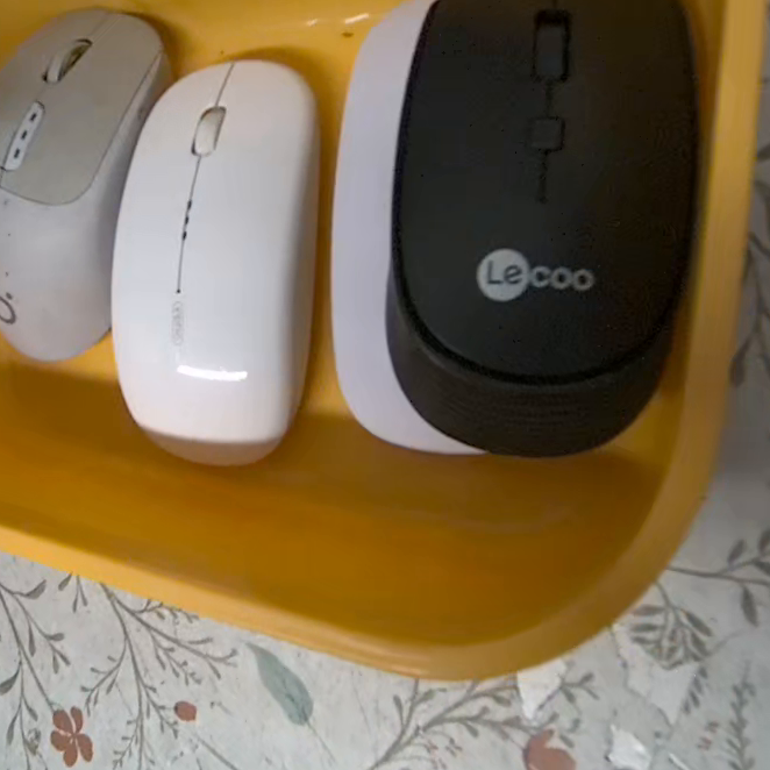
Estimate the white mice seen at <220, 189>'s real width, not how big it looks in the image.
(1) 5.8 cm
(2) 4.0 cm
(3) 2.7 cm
1
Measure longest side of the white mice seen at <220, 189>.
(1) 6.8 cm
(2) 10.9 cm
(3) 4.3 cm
2
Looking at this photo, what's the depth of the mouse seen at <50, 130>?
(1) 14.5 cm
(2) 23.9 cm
2
